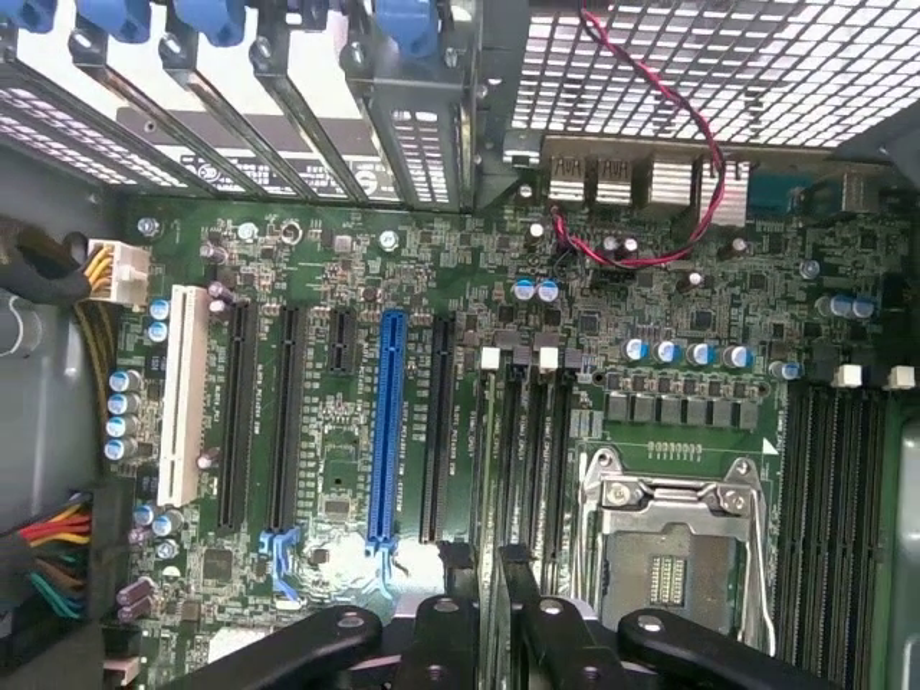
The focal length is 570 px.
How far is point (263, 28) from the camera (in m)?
0.12
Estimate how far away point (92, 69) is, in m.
0.13
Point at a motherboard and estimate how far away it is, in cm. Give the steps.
Location: (371, 387)
Endpoints: (120, 442), (814, 448)
Size in the image = √((814 − 120)² + (448 − 442)²) = 694 px
Physical size ≈ 28.1 cm
Depth = focal length × physical size / size in the image = 570 × 28.1 / 694 = 23.1 cm
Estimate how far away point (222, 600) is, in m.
0.23
